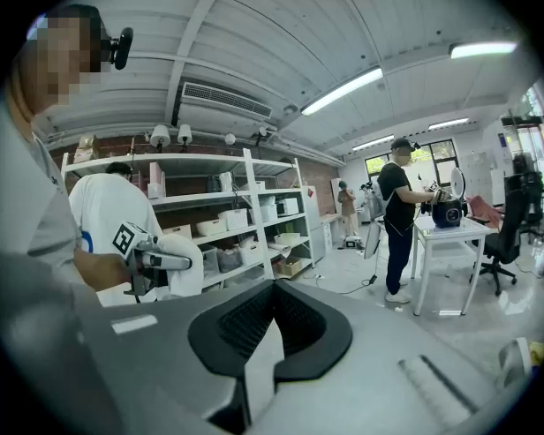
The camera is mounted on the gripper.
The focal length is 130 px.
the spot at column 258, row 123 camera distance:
6.3 ft
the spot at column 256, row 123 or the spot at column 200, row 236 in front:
the spot at column 200, row 236
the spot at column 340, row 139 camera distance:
10.6 ft
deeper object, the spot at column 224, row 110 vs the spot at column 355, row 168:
the spot at column 355, row 168
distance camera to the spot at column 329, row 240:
9.8 ft
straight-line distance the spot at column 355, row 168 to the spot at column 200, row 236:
18.6 ft
